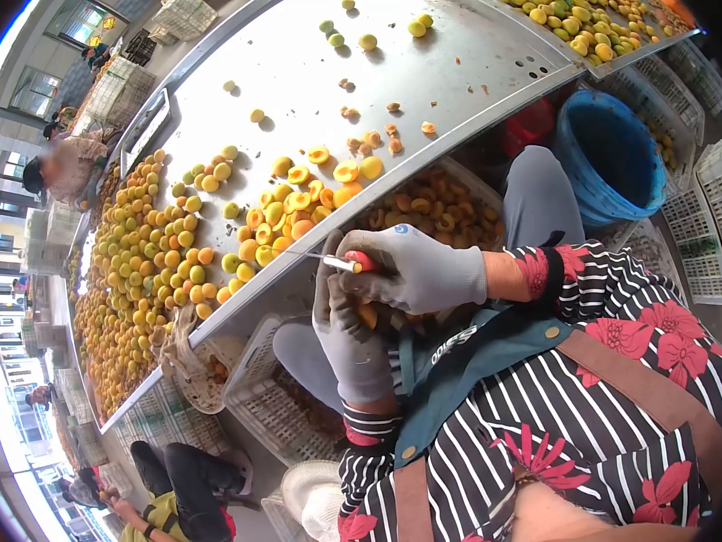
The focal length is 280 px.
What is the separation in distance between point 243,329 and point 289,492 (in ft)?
2.212

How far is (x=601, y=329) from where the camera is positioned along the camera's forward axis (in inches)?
6.87

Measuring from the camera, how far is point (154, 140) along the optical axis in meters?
0.735

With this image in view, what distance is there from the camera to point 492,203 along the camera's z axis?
57.0 cm

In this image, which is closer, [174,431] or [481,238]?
[481,238]

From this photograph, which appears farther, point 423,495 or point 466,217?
point 466,217

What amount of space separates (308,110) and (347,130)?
0.398ft

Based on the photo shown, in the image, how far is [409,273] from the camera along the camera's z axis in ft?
0.766

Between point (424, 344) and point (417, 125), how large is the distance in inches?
16.14

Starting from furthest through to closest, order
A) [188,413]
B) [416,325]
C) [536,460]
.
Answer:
1. [188,413]
2. [416,325]
3. [536,460]

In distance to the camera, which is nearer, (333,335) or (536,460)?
(536,460)

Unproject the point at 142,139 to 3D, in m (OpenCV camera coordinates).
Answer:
(-0.938, -0.571, 0.815)

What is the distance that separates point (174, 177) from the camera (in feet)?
2.241

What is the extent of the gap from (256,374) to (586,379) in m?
0.880

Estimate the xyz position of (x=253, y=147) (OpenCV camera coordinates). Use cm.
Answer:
(-25.3, -29.3, 57.5)

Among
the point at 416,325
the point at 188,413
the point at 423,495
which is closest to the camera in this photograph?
the point at 423,495

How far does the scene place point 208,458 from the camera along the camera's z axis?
2.437ft

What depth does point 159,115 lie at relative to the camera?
79.4cm

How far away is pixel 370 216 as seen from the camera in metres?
0.629

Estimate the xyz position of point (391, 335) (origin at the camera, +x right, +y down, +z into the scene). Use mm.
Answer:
(58, 124, 520)

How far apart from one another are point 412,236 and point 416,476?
0.211 meters

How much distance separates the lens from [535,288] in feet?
0.784

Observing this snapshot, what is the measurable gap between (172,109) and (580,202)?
1.350 metres
